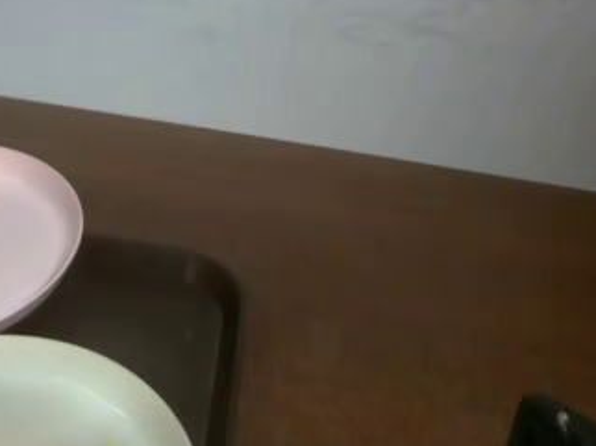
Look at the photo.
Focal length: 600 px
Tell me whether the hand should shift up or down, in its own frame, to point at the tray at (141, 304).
It's down in the gripper's frame.
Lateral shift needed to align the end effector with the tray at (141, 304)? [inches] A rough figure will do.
Maybe 2 inches left.
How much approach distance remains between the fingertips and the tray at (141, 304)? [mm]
Something like 239 millimetres.
